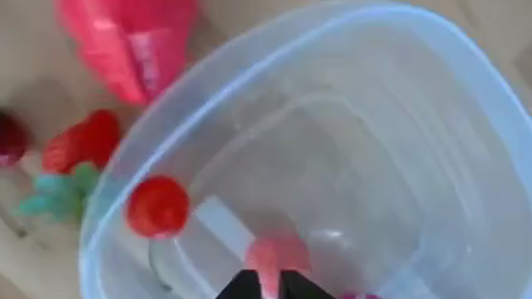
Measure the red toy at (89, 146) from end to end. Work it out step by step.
Actual span ≈ 2.9 cm
Opposite edges: (49, 172), (119, 127)
Span in the image = √((119 - 49)² + (172 - 127)²) = 83 px
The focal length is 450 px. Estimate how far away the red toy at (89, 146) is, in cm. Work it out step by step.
Depth = focal length × actual span / span in the image = 450 × 2.9 / 83 = 15.7 cm
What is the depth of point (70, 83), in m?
0.156
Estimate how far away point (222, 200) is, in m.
0.185
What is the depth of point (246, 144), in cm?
17.8
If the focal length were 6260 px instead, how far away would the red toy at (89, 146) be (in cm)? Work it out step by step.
Depth = focal length × actual span / span in the image = 6260 × 2.9 / 83 = 218.7 cm
